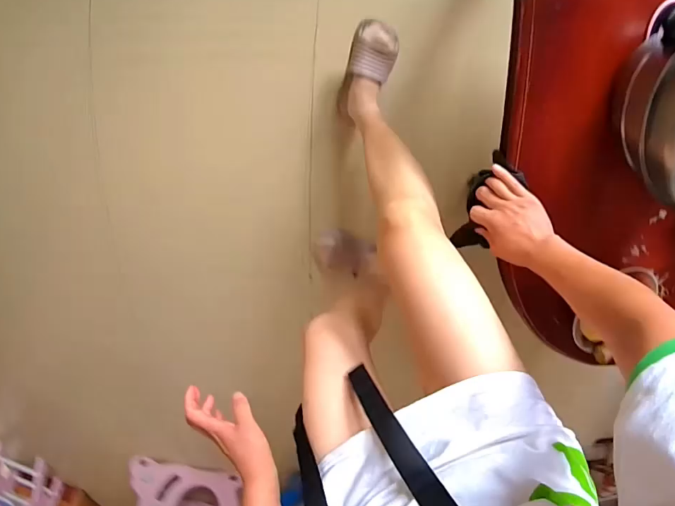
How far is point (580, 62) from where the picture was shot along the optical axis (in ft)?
1.540

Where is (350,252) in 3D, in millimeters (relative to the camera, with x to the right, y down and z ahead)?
(34, -2, 1122)

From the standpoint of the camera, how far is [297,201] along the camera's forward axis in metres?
1.115

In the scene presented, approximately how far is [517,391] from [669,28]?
473 mm

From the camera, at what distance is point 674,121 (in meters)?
0.376

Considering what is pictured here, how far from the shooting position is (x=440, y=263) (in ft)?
1.757

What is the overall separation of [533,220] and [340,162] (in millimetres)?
622

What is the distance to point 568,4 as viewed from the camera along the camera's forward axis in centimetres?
43.0

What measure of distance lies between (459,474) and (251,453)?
23.3cm

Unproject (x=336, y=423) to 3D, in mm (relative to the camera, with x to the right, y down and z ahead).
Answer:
(-7, 246, 590)

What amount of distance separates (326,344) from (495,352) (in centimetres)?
28.5

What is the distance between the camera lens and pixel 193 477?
5.449 ft

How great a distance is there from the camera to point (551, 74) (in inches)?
18.93

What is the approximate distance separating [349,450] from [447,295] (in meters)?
0.238

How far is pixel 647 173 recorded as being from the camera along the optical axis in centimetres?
45.1

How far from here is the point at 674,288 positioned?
2.274 feet

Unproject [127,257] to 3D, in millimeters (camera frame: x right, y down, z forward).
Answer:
(-685, 37, 1299)
